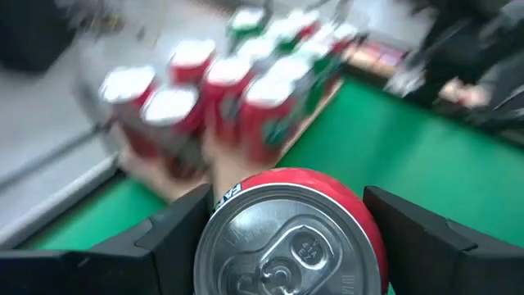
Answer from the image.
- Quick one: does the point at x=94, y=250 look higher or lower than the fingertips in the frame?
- The point at x=94, y=250 is lower in the frame.
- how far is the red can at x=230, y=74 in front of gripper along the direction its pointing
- About 10.1 in, forward only.
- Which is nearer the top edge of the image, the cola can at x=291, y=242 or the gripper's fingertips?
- The gripper's fingertips are nearer the top of the image than the cola can at x=291, y=242.
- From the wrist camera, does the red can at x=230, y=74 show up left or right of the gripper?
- My answer: left.
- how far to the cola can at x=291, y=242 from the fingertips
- About 1.2 in straight-line.
